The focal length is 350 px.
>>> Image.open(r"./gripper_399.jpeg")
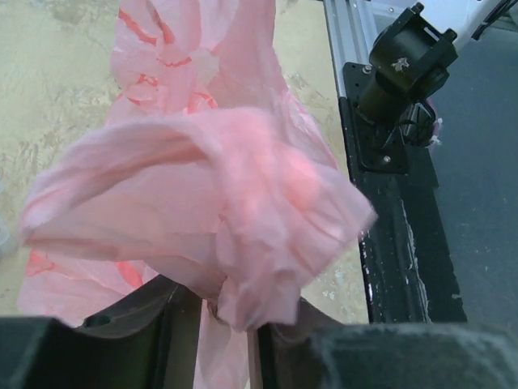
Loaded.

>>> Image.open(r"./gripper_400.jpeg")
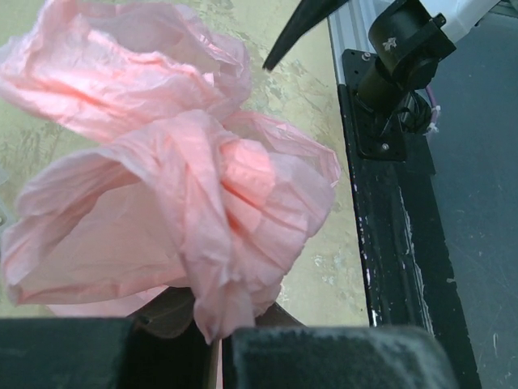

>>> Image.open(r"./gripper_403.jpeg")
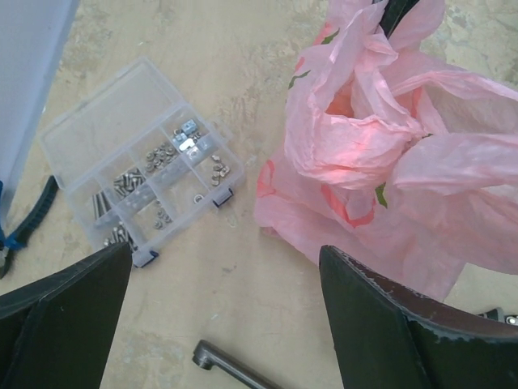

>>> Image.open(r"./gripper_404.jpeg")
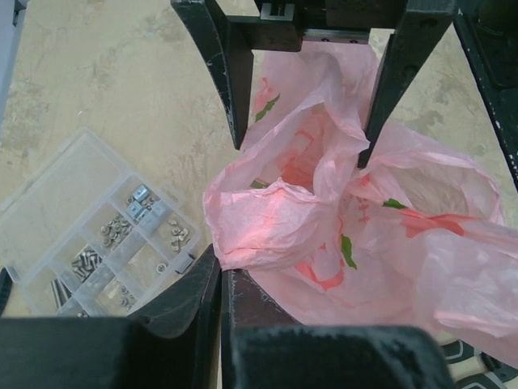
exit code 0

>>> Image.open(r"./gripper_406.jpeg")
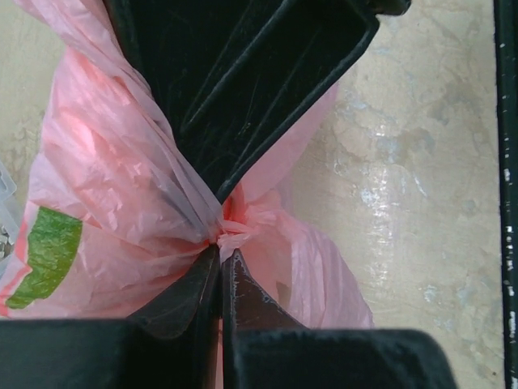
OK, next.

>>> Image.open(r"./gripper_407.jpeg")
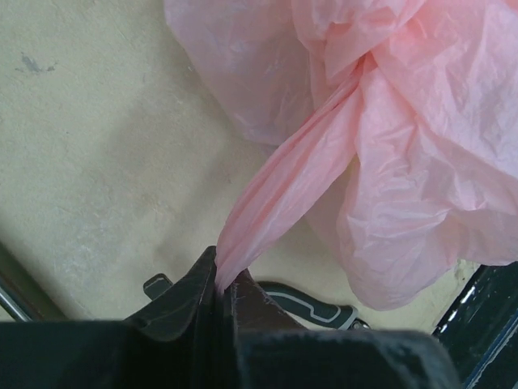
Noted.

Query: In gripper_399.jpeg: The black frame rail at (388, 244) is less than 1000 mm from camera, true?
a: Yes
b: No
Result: a: Yes
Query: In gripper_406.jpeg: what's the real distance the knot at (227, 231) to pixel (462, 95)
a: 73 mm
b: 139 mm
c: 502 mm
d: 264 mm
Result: d: 264 mm
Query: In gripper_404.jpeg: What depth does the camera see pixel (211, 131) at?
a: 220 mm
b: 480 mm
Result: b: 480 mm
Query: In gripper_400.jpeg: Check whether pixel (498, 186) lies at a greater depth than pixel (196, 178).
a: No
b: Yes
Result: b: Yes
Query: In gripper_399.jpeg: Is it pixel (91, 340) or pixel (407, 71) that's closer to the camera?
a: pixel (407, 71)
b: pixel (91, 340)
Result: b: pixel (91, 340)
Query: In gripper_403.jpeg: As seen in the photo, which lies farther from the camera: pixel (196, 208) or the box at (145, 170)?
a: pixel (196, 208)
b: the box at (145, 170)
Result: b: the box at (145, 170)
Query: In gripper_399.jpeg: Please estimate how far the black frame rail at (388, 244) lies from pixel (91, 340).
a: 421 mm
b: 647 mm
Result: a: 421 mm
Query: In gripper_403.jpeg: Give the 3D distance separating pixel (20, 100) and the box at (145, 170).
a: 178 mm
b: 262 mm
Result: b: 262 mm
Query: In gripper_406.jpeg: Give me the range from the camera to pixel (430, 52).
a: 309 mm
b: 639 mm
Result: a: 309 mm
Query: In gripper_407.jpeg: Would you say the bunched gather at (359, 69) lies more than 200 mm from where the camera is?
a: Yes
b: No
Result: b: No
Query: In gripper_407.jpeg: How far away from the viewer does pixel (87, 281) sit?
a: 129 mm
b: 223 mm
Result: b: 223 mm
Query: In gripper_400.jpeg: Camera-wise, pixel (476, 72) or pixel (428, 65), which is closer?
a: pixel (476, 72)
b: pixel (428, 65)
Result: b: pixel (428, 65)
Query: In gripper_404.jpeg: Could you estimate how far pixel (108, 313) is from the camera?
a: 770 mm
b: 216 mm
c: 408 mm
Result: c: 408 mm
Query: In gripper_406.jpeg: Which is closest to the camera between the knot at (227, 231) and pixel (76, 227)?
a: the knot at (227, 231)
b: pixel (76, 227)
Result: b: pixel (76, 227)
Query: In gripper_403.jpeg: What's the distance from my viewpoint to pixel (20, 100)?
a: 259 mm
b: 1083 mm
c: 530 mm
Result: c: 530 mm
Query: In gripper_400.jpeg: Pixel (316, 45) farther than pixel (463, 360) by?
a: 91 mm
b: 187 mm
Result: b: 187 mm
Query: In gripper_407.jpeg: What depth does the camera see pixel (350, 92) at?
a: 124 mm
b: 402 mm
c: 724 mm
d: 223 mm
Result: a: 124 mm
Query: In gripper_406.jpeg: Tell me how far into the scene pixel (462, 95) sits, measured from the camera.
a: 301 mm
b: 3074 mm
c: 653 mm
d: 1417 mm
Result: a: 301 mm
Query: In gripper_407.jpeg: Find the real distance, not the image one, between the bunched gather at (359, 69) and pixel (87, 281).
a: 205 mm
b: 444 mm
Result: a: 205 mm
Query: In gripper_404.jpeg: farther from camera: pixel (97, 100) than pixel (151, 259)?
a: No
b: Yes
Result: b: Yes
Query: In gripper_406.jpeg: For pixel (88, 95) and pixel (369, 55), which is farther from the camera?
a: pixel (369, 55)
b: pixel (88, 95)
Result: a: pixel (369, 55)
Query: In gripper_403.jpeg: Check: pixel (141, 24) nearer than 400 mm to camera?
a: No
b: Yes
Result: a: No
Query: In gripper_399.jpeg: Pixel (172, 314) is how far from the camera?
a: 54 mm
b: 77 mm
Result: b: 77 mm
